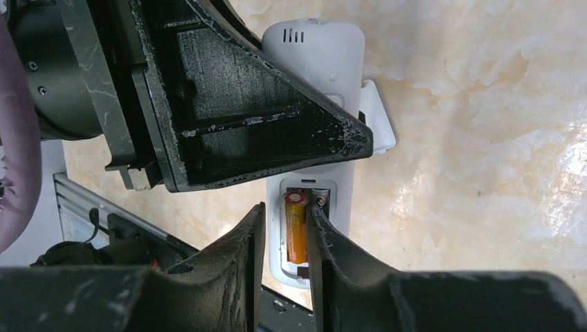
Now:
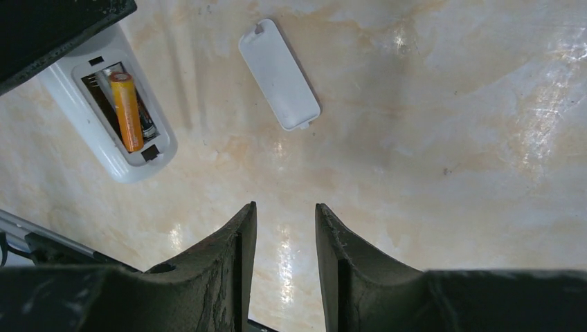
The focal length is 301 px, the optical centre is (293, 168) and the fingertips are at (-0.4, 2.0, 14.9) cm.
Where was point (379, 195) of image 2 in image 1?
[429, 206]
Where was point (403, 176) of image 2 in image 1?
[448, 194]
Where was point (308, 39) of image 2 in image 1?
[395, 96]
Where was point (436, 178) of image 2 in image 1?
[472, 198]
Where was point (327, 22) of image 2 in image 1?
[410, 87]
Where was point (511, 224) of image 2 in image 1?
[523, 235]
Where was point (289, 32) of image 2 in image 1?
[383, 89]
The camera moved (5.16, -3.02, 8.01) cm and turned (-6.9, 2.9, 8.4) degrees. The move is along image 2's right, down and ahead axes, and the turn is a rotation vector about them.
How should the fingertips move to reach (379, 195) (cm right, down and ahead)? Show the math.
Same point in image 1: (429, 206)
Lens distortion: small
Corrected for the turn = (429, 206) rotated by (6.9, -2.9, -8.4) degrees = (412, 151)
Parallax in y = 151 - 195 = -44 px
Pixels from centre = 151 - 168 = -17 px
Depth = (focal length · move down - pixels from centre · move ahead) / parallax = (301 · (-3.02) - (-17) · 8.01) / (-44) = (-909.02 - (-136.17)) / (-44) = -772.85 / (-44) = 17.6 cm
Right of the camera = (x - centre x) · depth / focal length = (379 - 293) · 17.6 / 301 = 5.0 cm
Down from the camera = (y - centre y) · depth / focal length = (195 - 168) · 17.6 / 301 = 1.6 cm
From the fingertips = (right, down, depth) - fingertips = (5.0, 1.6, 17.6) - (-0.4, 2.0, 14.9) = (5.4, -0.4, 2.7) cm
Is that point where the fingertips would close? no
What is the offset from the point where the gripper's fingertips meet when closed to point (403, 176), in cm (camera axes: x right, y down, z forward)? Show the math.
Same point in image 1: (448, 194)
Lens distortion: small
Corrected for the turn = (448, 194) rotated by (6.9, -2.9, -8.4) degrees = (429, 136)
Parallax in y = 136 - 176 = -40 px
Pixels from centre = 136 - 168 = -32 px
Depth = (focal length · move down - pixels from centre · move ahead) / parallax = (301 · (-3.02) - (-32) · 8.01) / (-40) = (-909.02 - (-256.32)) / (-40) = -652.7 / (-40) = 16.3 cm
Right of the camera = (x - centre x) · depth / focal length = (403 - 293) · 16.3 / 301 = 6.0 cm
Down from the camera = (y - centre y) · depth / focal length = (176 - 168) · 16.3 / 301 = 0.4 cm
From the fingertips = (right, down, depth) - fingertips = (6.0, 0.4, 16.3) - (-0.4, 2.0, 14.9) = (6.4, -1.6, 1.4) cm
Is that point where the fingertips would close? no
